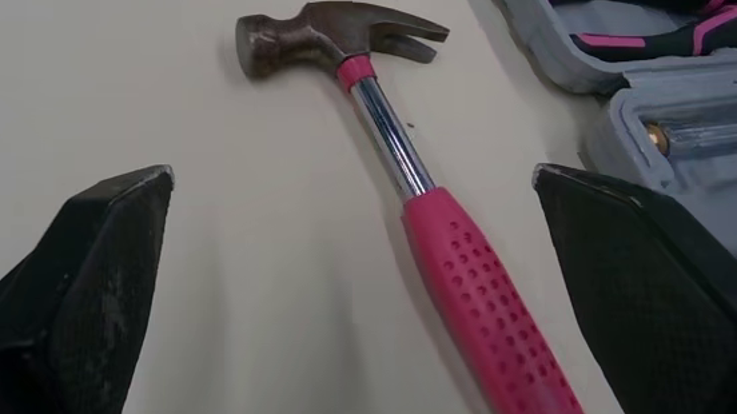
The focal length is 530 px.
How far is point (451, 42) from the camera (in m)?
0.20
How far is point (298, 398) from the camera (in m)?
0.13
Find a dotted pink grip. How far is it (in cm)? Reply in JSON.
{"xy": [489, 323], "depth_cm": 13.9}
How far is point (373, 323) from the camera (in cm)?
14.4
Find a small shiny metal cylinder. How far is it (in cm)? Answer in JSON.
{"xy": [406, 167], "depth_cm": 16.5}
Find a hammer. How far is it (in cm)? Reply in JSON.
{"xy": [331, 36], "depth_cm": 17.9}
